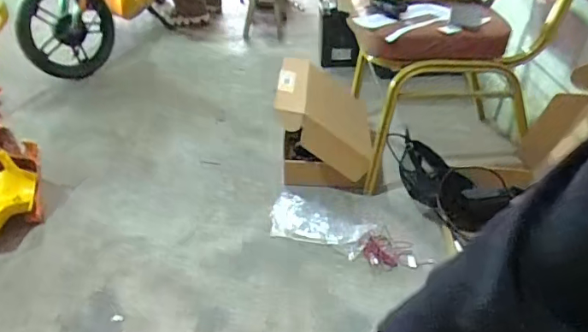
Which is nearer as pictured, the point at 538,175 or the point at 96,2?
the point at 538,175

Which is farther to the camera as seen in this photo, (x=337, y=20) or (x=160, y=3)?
(x=160, y=3)

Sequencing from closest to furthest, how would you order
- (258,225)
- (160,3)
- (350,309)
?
(350,309), (258,225), (160,3)

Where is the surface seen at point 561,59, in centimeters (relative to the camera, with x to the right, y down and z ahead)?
(78.7, -31.3, 139.8)

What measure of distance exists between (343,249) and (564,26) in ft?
2.874

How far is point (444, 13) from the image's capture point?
116.8 centimetres

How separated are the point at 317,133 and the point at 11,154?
0.807 metres

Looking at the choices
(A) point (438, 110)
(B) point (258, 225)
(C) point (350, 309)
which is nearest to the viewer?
(C) point (350, 309)

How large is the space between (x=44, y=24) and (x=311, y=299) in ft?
4.169

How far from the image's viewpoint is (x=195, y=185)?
4.555ft

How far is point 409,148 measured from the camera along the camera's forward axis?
4.084 ft

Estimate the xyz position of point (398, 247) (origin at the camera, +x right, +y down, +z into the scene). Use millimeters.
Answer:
(259, 202, 1177)

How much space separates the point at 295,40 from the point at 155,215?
97.8cm

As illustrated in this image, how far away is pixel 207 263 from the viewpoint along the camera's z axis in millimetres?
1126

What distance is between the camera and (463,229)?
1.180m

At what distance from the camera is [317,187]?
1.312m

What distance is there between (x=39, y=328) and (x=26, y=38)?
1016 millimetres

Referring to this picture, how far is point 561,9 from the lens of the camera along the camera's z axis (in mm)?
1105

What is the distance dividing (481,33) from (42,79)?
1.459 m

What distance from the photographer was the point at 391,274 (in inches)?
44.51

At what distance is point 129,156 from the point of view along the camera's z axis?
1401mm

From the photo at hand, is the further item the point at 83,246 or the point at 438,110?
the point at 438,110

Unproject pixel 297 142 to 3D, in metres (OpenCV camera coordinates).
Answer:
(0.010, -0.062, 1.248)
